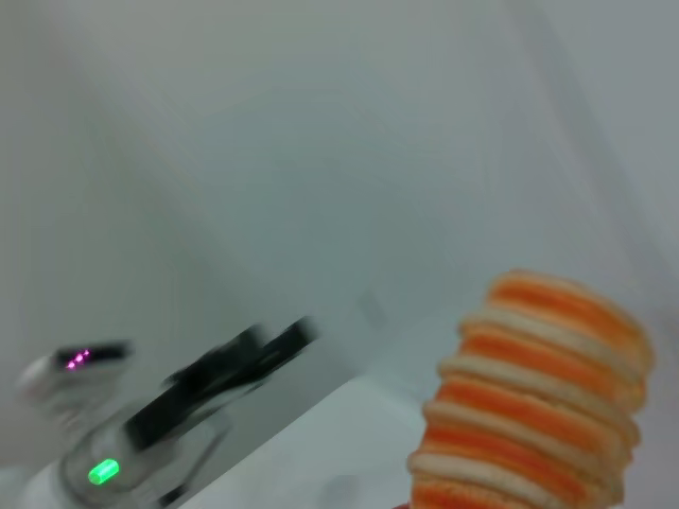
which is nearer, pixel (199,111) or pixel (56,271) I'd say pixel (199,111).
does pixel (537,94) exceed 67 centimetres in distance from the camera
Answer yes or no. No.
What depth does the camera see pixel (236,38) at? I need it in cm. Maybe 60.9 centimetres.
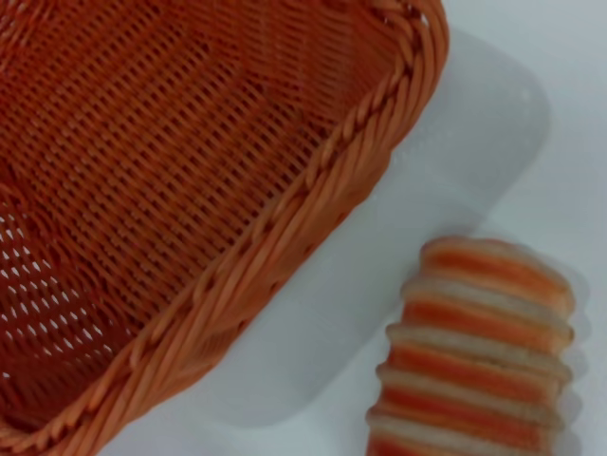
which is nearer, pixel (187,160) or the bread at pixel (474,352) I'd say the bread at pixel (474,352).
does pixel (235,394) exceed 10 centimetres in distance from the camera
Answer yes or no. Yes.
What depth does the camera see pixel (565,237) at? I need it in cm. Maybe 22.4 centimetres.
